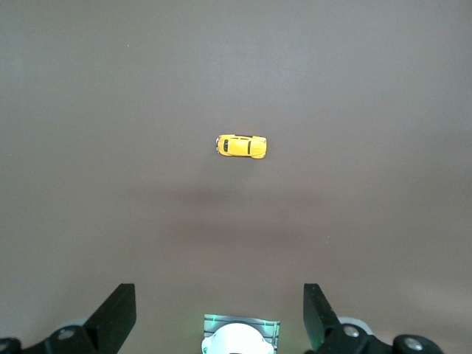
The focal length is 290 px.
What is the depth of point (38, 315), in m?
0.758
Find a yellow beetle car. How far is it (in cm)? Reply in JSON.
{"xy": [230, 144], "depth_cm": 60.6}
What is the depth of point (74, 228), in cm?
69.9
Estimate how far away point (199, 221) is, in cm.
68.2
